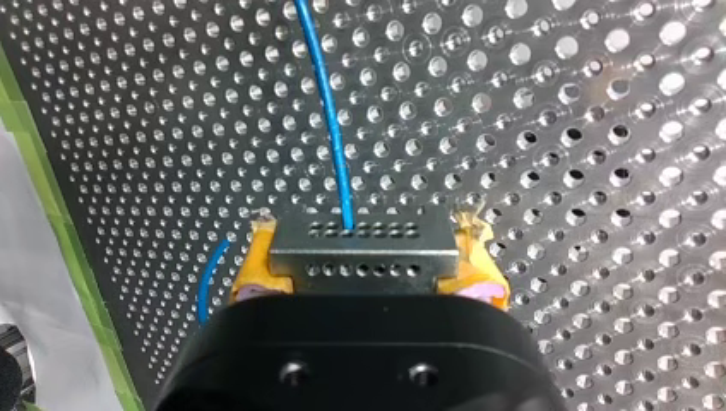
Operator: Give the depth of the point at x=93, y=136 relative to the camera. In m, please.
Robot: approx. 0.417 m
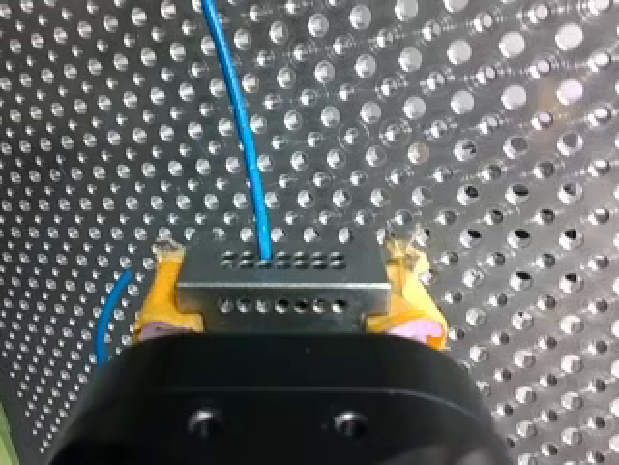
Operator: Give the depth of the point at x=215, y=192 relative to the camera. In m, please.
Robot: approx. 0.321 m
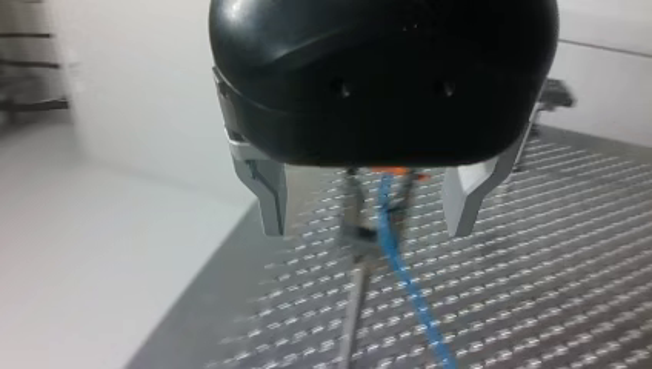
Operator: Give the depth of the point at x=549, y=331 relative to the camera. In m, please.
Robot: approx. 0.358 m
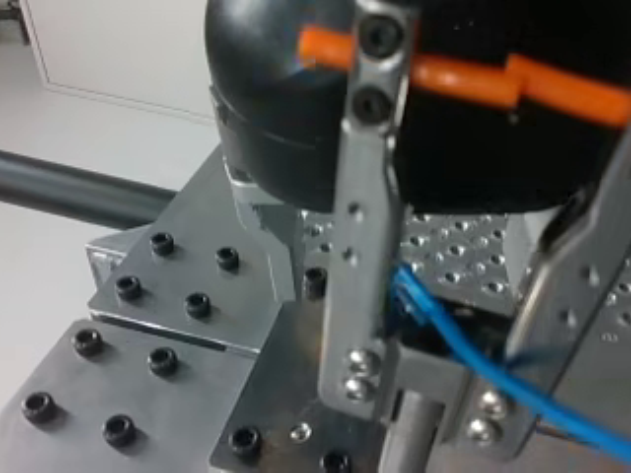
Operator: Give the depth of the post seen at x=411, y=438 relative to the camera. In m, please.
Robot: approx. 0.093 m
